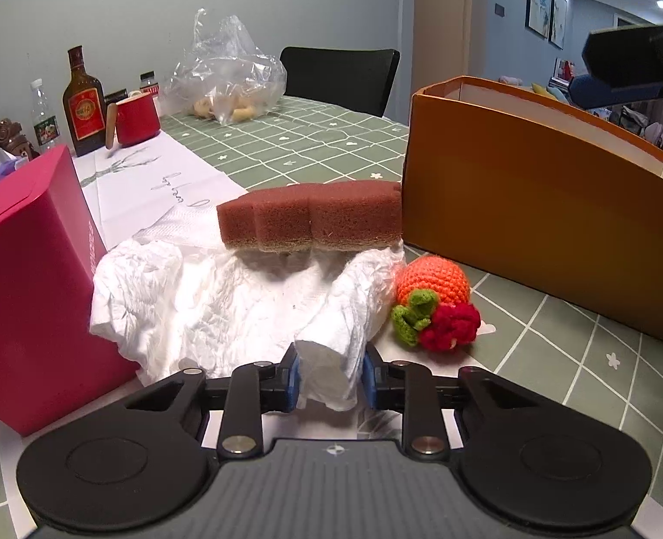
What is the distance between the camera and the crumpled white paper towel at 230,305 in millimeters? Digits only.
189
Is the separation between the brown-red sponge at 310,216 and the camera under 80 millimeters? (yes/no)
no
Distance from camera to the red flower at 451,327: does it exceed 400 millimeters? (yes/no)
no
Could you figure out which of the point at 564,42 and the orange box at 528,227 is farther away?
point at 564,42
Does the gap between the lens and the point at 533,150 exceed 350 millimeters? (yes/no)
no
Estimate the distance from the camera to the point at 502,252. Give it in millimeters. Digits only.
211
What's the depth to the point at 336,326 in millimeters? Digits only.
122
